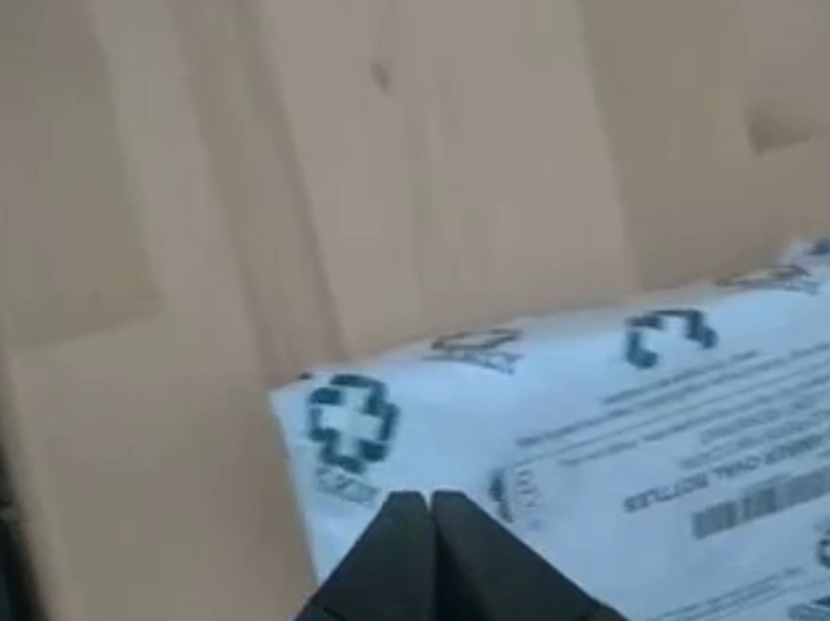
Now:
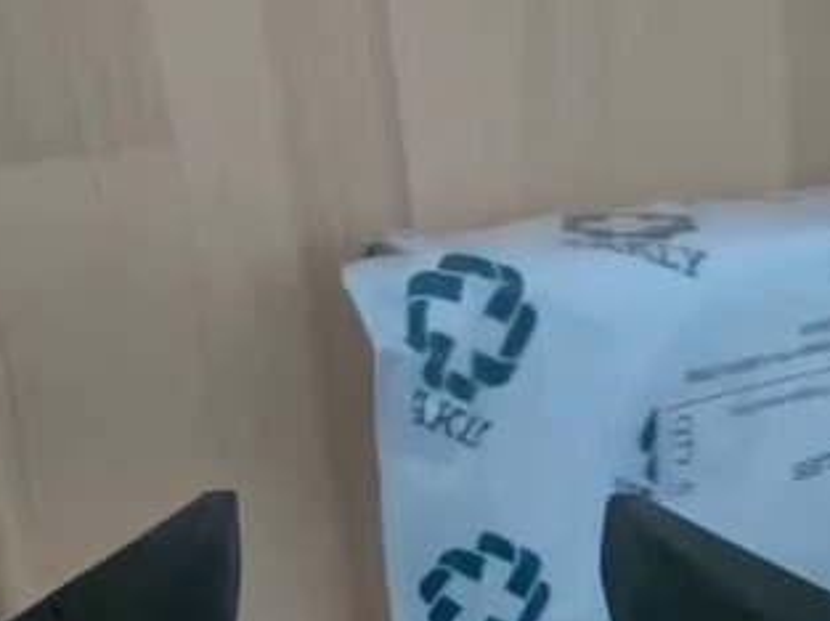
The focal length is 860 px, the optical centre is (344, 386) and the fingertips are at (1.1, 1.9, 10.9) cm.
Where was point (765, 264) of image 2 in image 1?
[565, 358]
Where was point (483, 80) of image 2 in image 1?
[387, 240]
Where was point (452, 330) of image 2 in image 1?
[338, 426]
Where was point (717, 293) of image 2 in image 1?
[530, 382]
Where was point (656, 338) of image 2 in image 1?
[491, 417]
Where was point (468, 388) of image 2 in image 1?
[354, 464]
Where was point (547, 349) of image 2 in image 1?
[411, 433]
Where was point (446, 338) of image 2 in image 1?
[335, 431]
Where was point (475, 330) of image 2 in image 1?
[355, 424]
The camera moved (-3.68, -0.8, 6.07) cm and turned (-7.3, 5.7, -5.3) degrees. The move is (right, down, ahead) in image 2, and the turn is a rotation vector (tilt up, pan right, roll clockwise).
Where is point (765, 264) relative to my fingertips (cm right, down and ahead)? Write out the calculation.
Match in image 1: (565, 358)
Lens distortion: small
Corrected for the turn = (565, 358) rotated by (7.3, -5.7, 5.3) degrees = (484, 266)
Parallax in x = 484 - 765 = -281 px
Pixels from centre = 484 - 344 = 140 px
Depth = (focal length · move right - pixels from centre · move ahead) / parallax = (860 · (-3.68) - 140 · 6.07) / (-281) = (-3164.8 - 849.8) / (-281) = -4014.6 / (-281) = 14.3 cm
Right of the camera = (x - centre x) · depth / focal length = (765 - 344) · 14.3 / 860 = 7.0 cm
Down from the camera = (y - centre y) · depth / focal length = (264 - 386) · 14.3 / 860 = -2.0 cm
From the fingertips = (right, down, depth) - fingertips = (7.0, -2.0, 14.3) - (1.1, 1.9, 10.9) = (5.9, -3.9, 3.4) cm
Would closing now pinch that exact spot? no
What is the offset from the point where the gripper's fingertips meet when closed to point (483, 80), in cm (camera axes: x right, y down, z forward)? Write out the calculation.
Match in image 1: (387, 240)
Lens distortion: small
Corrected for the turn = (387, 240) rotated by (7.3, -5.7, 5.3) degrees = (320, 125)
Parallax in x = 320 - 483 = -163 px
Pixels from centre = 320 - 344 = -24 px
Depth = (focal length · move right - pixels from centre · move ahead) / parallax = (860 · (-3.68) - (-24) · 6.07) / (-163) = (-3164.8 - (-145.68)) / (-163) = -3019.12 / (-163) = 18.5 cm
Right of the camera = (x - centre x) · depth / focal length = (483 - 344) · 18.5 / 860 = 3.0 cm
Down from the camera = (y - centre y) · depth / focal length = (80 - 386) · 18.5 / 860 = -6.6 cm
From the fingertips = (right, down, depth) - fingertips = (3.0, -6.6, 18.5) - (1.1, 1.9, 10.9) = (1.9, -8.5, 7.6) cm
Would closing now pinch that exact spot? no
